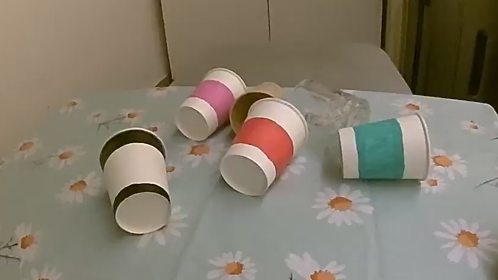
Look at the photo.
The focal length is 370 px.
If x-coordinates increased from the right edge toward the left edge, would the red-banded cup located at (x=274, y=131) have a higher x-coordinate than the teal-banded cup located at (x=387, y=148)?
yes
Scanning the image right to left, which of the teal-banded cup located at (x=387, y=148) or the brown cup located at (x=264, y=91) would the arm reach last?
the brown cup
